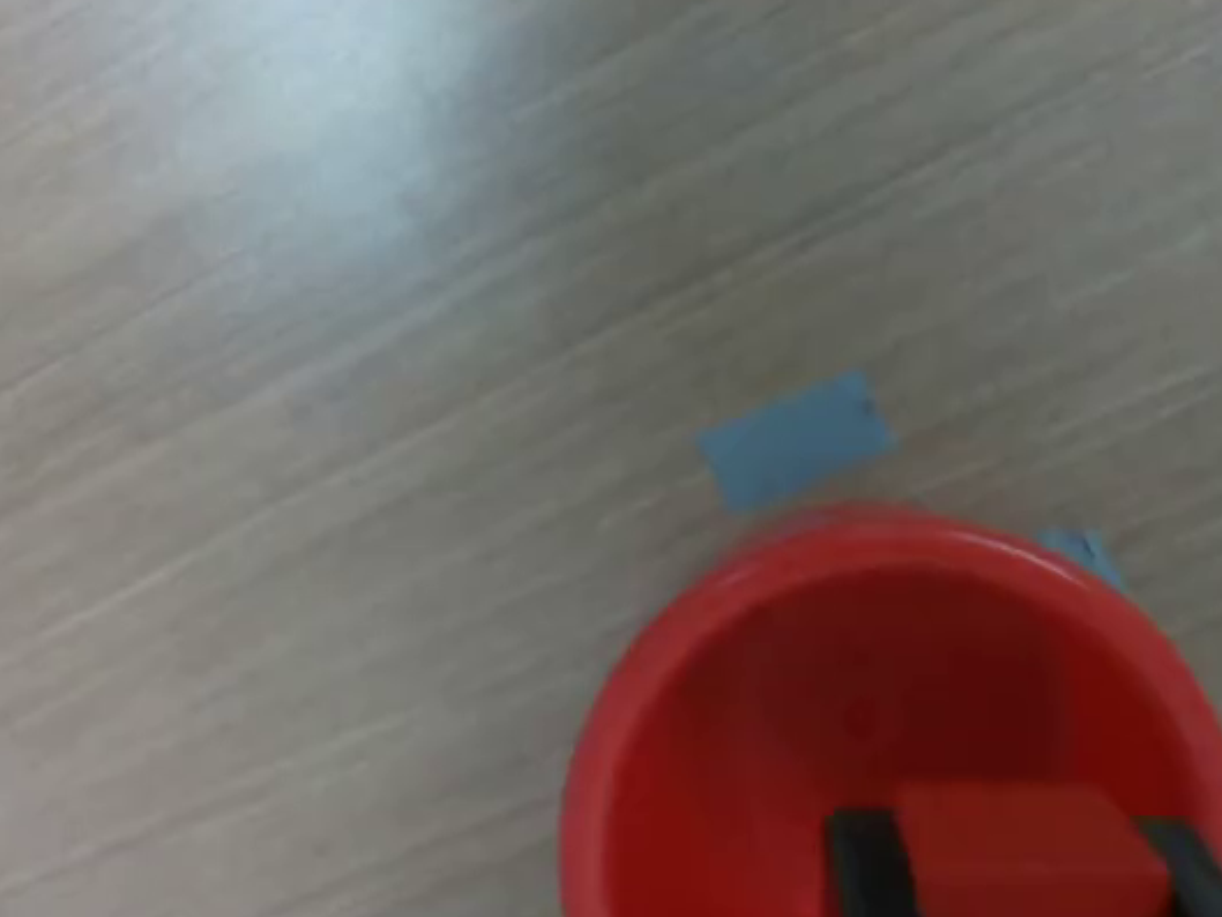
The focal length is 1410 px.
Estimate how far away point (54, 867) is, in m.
0.278
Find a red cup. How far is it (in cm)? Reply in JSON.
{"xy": [897, 742], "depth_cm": 26.4}
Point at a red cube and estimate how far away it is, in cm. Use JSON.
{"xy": [1012, 871], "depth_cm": 13.5}
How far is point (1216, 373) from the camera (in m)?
0.265
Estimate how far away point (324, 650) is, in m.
0.273
